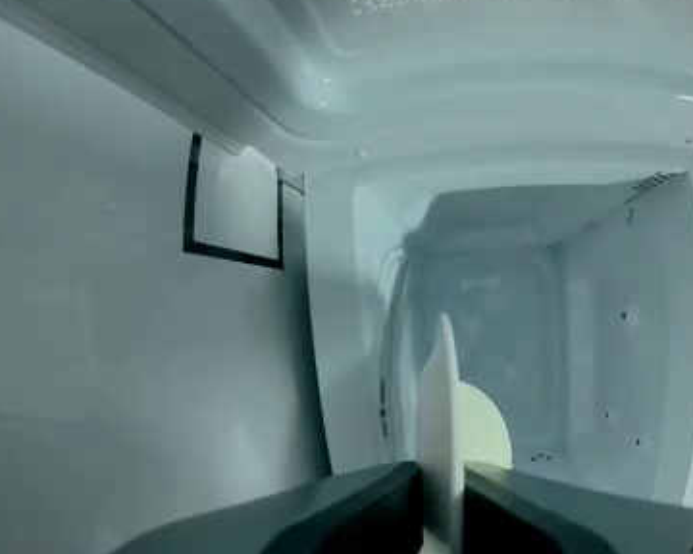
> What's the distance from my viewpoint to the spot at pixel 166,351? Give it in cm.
10
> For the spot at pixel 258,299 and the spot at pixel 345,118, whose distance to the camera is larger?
spot at pixel 258,299
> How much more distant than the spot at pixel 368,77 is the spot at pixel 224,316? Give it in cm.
4
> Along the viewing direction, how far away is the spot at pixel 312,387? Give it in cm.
17
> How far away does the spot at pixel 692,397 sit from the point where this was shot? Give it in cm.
7
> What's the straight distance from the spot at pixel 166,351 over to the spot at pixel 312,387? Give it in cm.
10
